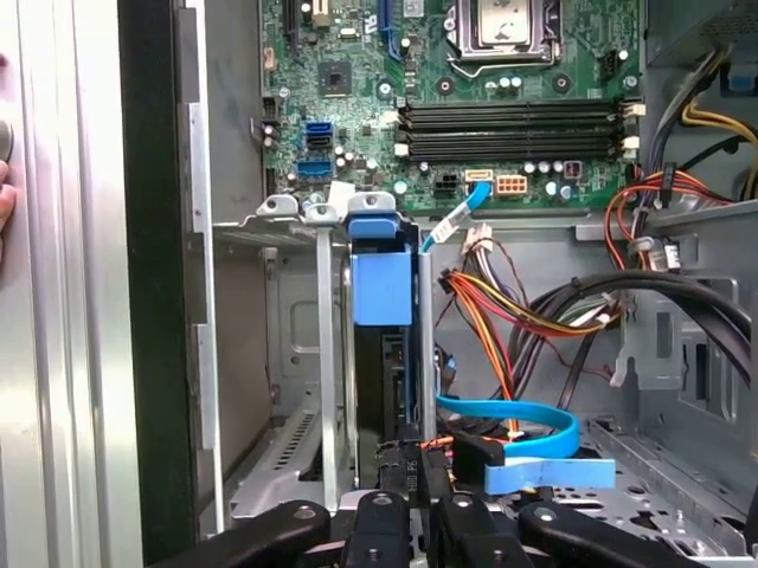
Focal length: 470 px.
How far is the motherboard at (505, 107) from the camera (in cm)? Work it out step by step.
Actual span ~ 23.9 cm
Opposite edges: (264, 107), (643, 107)
Apparent span = 643 - 264 = 379 px
Depth = focal length * actual span / apparent span = 470 * 23.9 / 379 = 29.6 cm
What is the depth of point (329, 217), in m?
0.170
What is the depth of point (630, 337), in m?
0.268
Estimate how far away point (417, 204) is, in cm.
31.1
